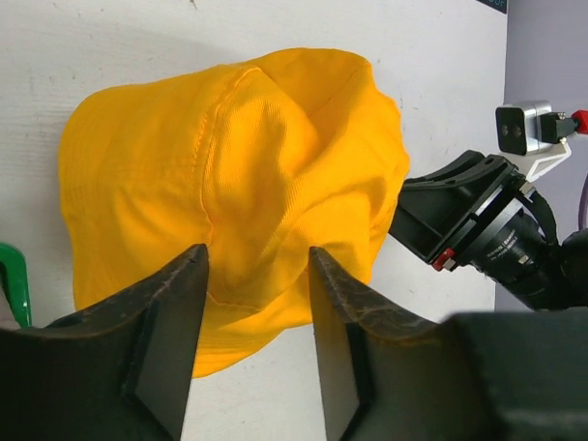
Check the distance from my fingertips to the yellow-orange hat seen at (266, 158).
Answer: 45 millimeters
